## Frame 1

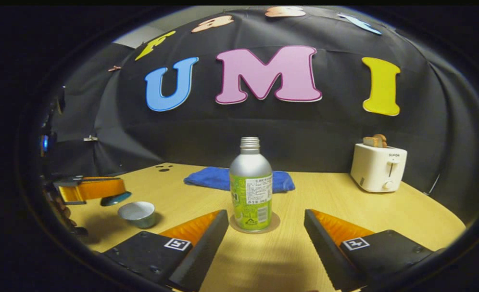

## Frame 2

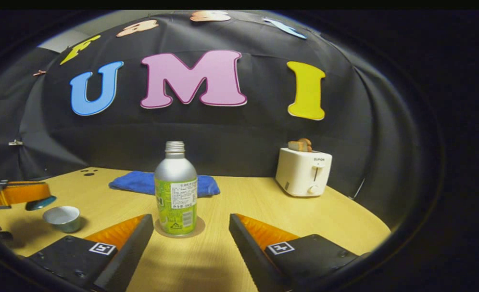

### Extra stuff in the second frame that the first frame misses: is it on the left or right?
Right

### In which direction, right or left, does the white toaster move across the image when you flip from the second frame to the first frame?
Right

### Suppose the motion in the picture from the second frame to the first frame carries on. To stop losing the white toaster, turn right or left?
Right

